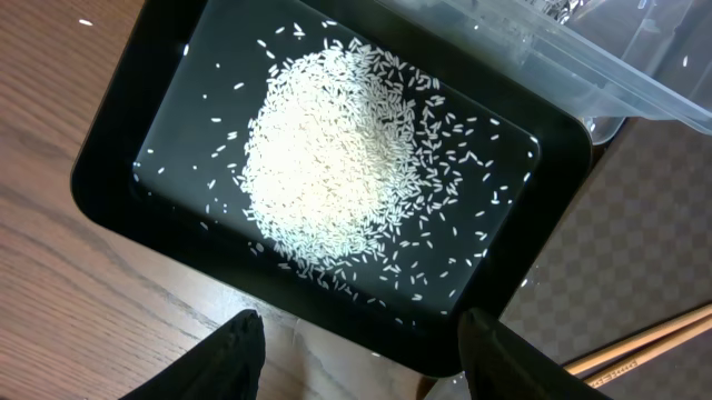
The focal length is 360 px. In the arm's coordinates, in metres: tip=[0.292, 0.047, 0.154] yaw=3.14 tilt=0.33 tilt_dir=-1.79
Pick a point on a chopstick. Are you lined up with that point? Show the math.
Chopstick: pixel (586, 362)
Going straight down, the gripper lands at: (339, 218)
Offset right in the image ~ 0.198 m
Offset up in the image ~ -0.120 m
Image right, in the arm's axes = (cos(yaw), sin(yaw)) = (cos(3.14), sin(3.14)) = (-1.000, 0.002)
Image up, in the arm's axes = (-sin(yaw), cos(yaw)) = (-0.002, -1.000)
Move = offset right * image right + offset up * image up = 0.198 * (-1.000, 0.002) + (-0.120) * (-0.002, -1.000) = (-0.198, 0.120) m
Goal = tip + move = (0.292, 0.047) + (-0.198, 0.120) = (0.094, 0.167) m
Distance to move = sqrt((-0.198)**2 + 0.120**2) = 0.232 m
Lined up (within 0.02 m)? 0.232 >= 0.02, so no
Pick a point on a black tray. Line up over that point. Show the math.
Black tray: pixel (147, 209)
Going straight down, the gripper lands at: (339, 218)
Offset right in the image ~ -0.133 m
Offset up in the image ~ 0.006 m
Image right, in the arm's axes = (cos(yaw), sin(yaw)) = (cos(3.14), sin(3.14)) = (-1.000, 0.002)
Image up, in the arm's axes = (-sin(yaw), cos(yaw)) = (-0.002, -1.000)
Move = offset right * image right + offset up * image up = -0.133 * (-1.000, 0.002) + 0.006 * (-0.002, -1.000) = (0.133, -0.006) m
Goal = tip + move = (0.292, 0.047) + (0.133, -0.006) = (0.425, 0.041) m
Distance to move = sqrt(0.133**2 + (-0.006)**2) = 0.133 m
Lined up before the move (within 0.02 m)? 0.133 >= 0.02, so no
